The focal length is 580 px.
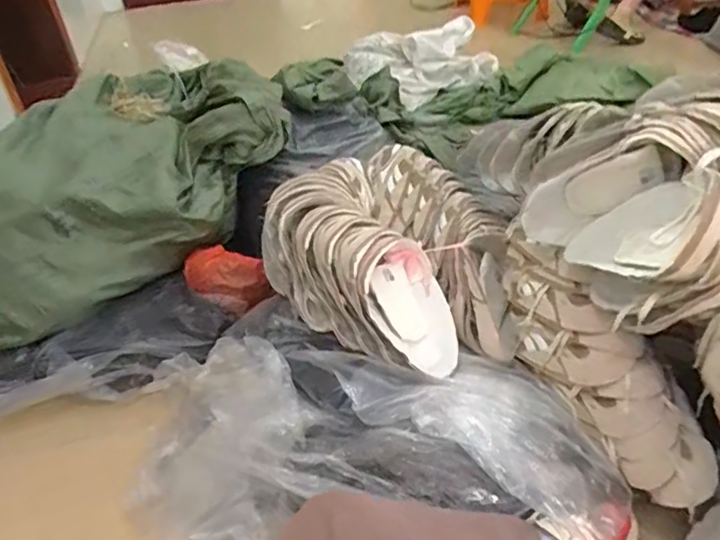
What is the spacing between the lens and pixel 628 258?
74.5 centimetres

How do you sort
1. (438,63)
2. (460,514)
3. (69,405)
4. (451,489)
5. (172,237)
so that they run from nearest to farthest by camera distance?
1. (460,514)
2. (451,489)
3. (69,405)
4. (172,237)
5. (438,63)

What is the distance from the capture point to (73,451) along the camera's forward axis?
104.5cm

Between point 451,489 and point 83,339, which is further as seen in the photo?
point 83,339

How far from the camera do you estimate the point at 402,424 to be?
795mm

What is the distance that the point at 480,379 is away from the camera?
88.2 centimetres

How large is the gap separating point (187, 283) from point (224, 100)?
41.1cm

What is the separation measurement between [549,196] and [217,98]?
2.576 ft

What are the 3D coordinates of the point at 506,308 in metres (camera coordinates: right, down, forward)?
(0.245, 0.065, 0.972)

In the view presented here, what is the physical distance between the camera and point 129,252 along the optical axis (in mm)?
1187

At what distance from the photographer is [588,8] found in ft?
8.444

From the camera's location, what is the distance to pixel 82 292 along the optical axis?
1.168m

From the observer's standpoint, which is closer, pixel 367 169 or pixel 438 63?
pixel 367 169

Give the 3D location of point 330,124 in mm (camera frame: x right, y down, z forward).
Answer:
(-72, -361, 1440)

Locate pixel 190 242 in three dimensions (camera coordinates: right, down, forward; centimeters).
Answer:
(-35.5, -5.8, 121.4)

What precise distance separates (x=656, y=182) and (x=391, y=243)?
15.21 inches

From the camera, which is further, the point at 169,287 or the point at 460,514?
the point at 169,287

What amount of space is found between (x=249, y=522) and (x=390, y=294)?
15.66 inches

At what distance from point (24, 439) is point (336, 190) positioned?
0.718 meters

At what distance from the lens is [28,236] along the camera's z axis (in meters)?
1.136

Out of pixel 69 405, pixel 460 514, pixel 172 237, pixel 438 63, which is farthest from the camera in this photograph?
pixel 438 63

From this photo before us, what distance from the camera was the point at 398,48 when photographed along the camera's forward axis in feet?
6.593

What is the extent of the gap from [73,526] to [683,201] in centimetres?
104.0
